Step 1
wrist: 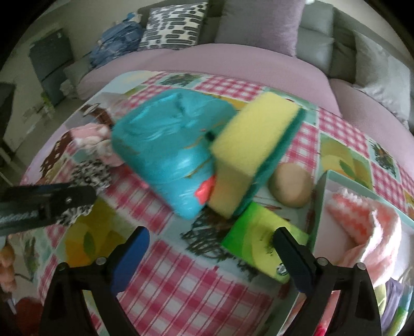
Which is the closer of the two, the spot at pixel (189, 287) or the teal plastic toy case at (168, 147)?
The spot at pixel (189, 287) and the teal plastic toy case at (168, 147) differ in depth, and the closer of them is the teal plastic toy case at (168, 147).

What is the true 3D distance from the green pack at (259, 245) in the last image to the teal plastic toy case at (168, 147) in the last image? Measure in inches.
The 3D distance between the green pack at (259, 245) in the last image and the teal plastic toy case at (168, 147) in the last image comes to 3.7 in.

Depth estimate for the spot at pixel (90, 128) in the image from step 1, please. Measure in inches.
The spot at pixel (90, 128) in the image from step 1 is at a depth of 5.8 in.

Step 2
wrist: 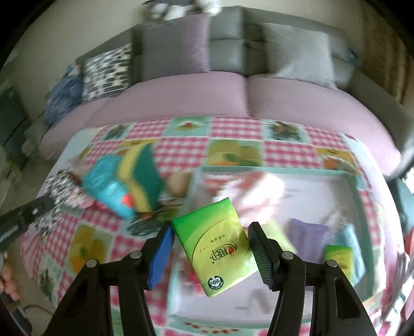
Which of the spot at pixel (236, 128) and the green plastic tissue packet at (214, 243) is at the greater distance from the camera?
Out of the spot at pixel (236, 128) and the green plastic tissue packet at (214, 243), the one further from the camera is the spot at pixel (236, 128).

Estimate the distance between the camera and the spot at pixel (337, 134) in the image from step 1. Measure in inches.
The camera sees the spot at pixel (337, 134) in the image from step 1 at a depth of 7.9 in.

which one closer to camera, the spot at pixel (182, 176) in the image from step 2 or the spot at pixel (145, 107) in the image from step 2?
Of the spot at pixel (182, 176) in the image from step 2 and the spot at pixel (145, 107) in the image from step 2, the one in front from the camera's view is the spot at pixel (182, 176) in the image from step 2.

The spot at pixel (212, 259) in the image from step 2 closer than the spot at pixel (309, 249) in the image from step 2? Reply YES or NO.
YES

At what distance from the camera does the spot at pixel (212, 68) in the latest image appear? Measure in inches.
The spot at pixel (212, 68) in the latest image appears at a camera distance of 29.4 in.

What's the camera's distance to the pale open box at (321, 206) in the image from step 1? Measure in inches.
The distance from the camera to the pale open box at (321, 206) in the image from step 1 is 4.6 in.

